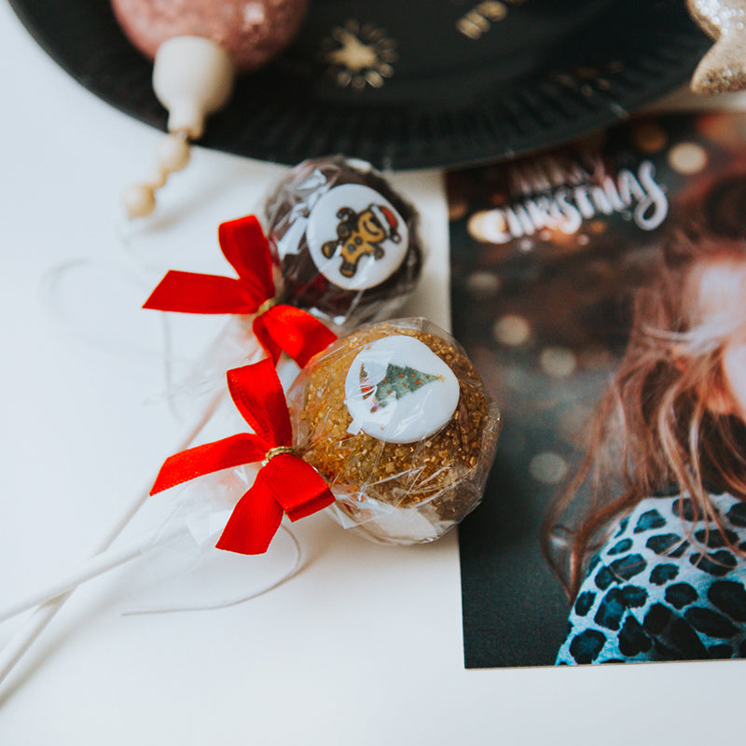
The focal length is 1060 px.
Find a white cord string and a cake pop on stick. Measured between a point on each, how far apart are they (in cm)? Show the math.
White cord string: at (234, 600), depth ~ 22.0 cm
Cake pop on stick: at (304, 265), depth ~ 23.3 cm
Gap across the image ~ 7.2 cm
Depth gap = 23.3 - 22.0 = 1.3 cm
Distance = sqrt(gap across the image**2 + depth gap**2) = sqrt(7.2**2 + 1.3**2) = 7.3 cm
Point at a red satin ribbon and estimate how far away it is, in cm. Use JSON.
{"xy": [253, 448], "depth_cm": 21.3}
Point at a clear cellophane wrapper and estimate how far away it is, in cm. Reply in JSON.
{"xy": [394, 468], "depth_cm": 20.2}
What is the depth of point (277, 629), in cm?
21.8
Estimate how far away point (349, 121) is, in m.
0.279
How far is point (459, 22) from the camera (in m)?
0.299
